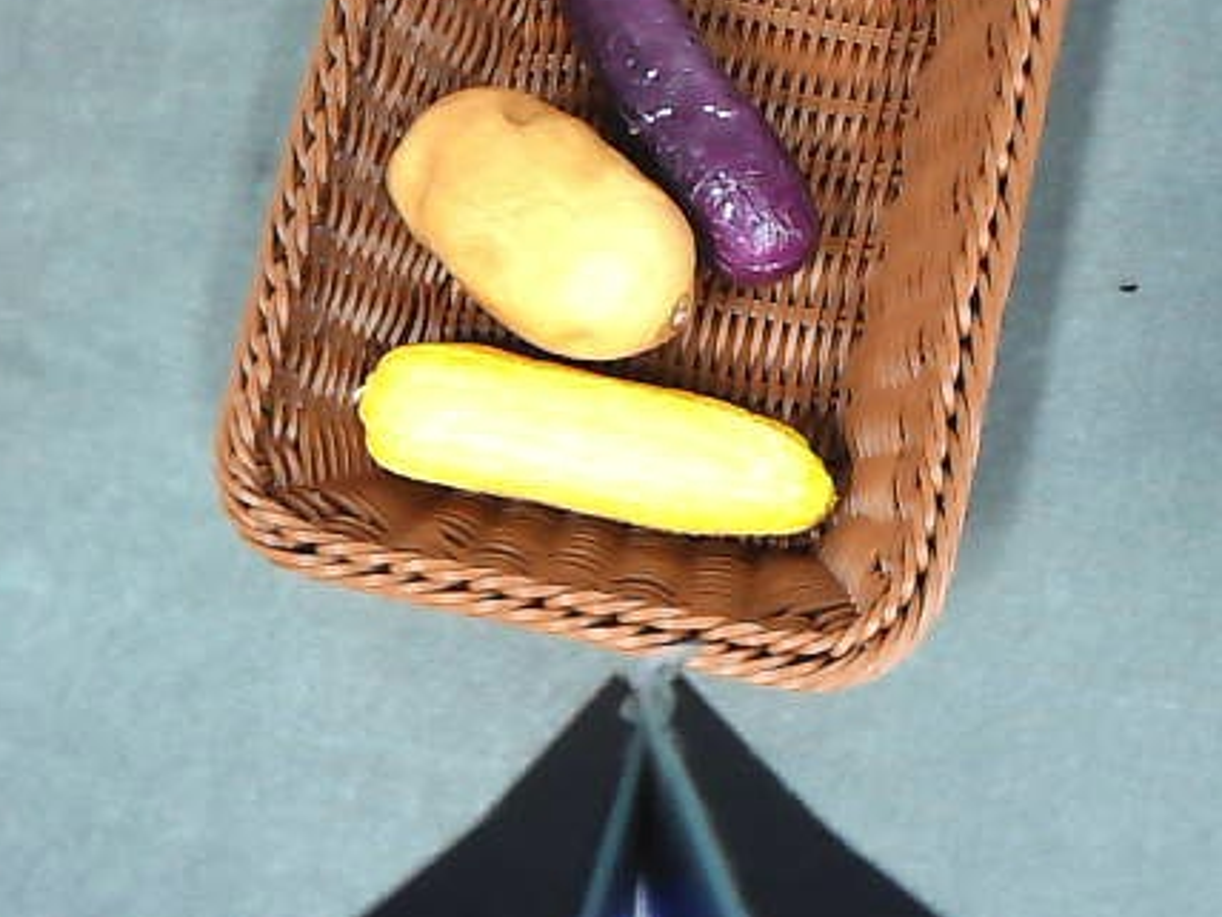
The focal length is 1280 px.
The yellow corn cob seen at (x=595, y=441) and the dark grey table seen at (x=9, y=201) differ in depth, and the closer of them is the yellow corn cob.
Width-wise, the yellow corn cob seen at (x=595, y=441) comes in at 4 cm.
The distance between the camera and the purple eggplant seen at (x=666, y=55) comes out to 35 cm.
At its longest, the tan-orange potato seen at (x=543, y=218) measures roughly 9 cm.
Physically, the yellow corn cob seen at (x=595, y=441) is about 13 cm in length.
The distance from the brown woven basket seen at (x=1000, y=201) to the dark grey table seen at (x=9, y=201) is 31 cm.
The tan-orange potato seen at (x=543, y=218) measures 5 cm across.
